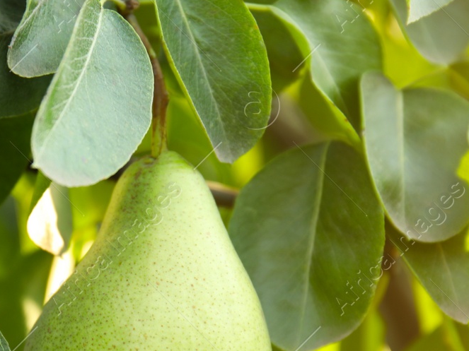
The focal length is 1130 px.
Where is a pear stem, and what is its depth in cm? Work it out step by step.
Position in the image: (158, 96)
Opposite edges: (133, 14), (160, 155)
Size in the image = √((160 - 133)² + (155 - 14)²) = 144 px
True size ≈ 4.1 cm
Depth = focal length · true size / size in the image = 1130 · 4.1 / 144 = 32.2 cm
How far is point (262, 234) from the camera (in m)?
0.332
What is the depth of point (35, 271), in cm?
42.7
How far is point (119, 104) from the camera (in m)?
0.258
